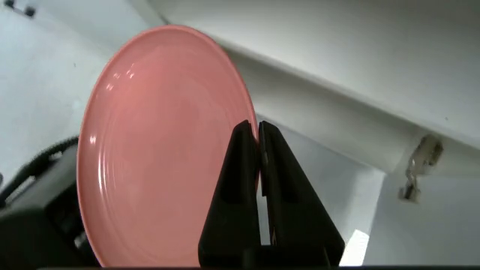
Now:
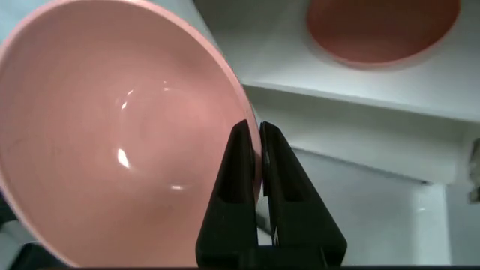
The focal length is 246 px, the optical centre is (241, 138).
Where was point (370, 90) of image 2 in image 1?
[309, 60]
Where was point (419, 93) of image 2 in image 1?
[364, 75]
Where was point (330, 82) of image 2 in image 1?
[264, 40]
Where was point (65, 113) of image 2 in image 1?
out of view
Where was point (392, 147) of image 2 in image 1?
[345, 125]
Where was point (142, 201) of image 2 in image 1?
out of view
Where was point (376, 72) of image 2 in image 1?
[322, 37]
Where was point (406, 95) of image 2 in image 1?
[348, 75]
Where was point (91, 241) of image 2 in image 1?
out of view
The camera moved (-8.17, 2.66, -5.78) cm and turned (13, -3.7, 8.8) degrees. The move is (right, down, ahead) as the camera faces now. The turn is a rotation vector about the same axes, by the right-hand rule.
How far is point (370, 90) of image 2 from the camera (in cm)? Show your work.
Same point in image 1: (309, 60)
Lens distortion: small
Without the rotation = (309, 60) rotated by (-13, 3.7, -8.8) degrees = (314, 107)
Disparity in x = 314 - 370 = -56 px
Pixels from centre = 314 - 241 = 73 px
Depth = (focal length * move right - pixels from centre * move ahead) / disparity = (246 * (-8.17) - 73 * (-5.78)) / (-56) = (-2009.82 - (-421.94)) / (-56) = -1587.88 / (-56) = 28.4 cm
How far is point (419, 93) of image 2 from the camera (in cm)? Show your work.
Same point in image 1: (364, 75)
Lens distortion: small
Without the rotation = (364, 75) rotated by (-13, 3.7, -8.8) degrees = (372, 112)
Disparity in x = 372 - 419 = -47 px
Pixels from centre = 372 - 241 = 131 px
Depth = (focal length * move right - pixels from centre * move ahead) / disparity = (246 * (-8.17) - 131 * (-5.78)) / (-47) = (-2009.82 - (-757.18)) / (-47) = -1252.64 / (-47) = 26.7 cm
